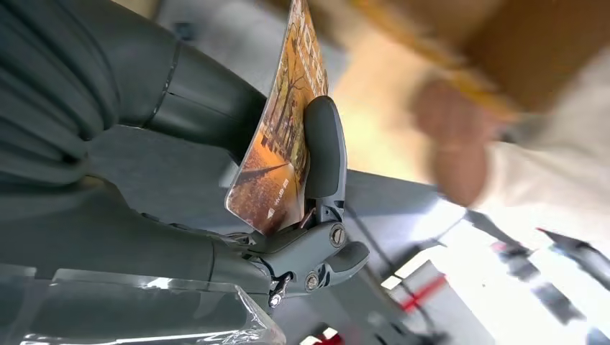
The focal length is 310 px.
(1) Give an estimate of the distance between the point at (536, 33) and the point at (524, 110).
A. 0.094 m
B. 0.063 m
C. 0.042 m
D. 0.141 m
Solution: C
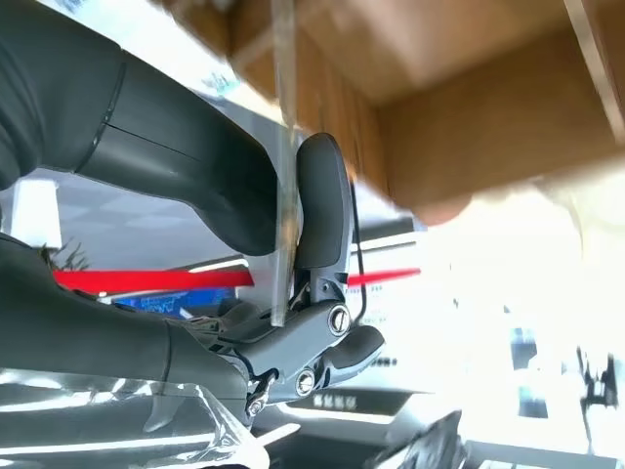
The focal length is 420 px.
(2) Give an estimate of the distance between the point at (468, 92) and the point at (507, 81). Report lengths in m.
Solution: 0.018 m
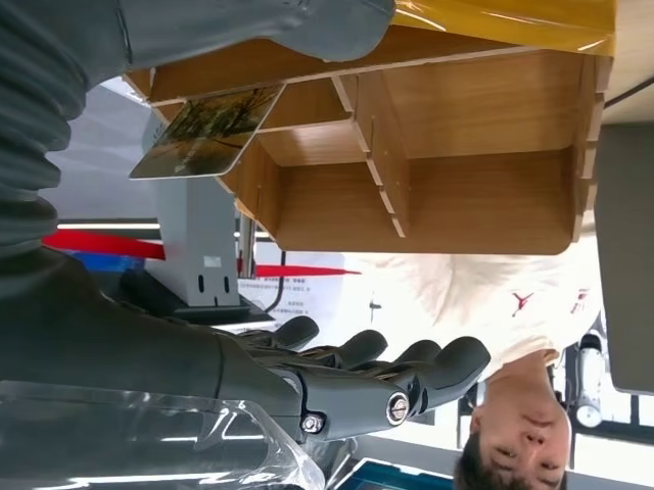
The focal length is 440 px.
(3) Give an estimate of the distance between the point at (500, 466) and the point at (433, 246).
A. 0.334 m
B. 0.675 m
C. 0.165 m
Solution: B
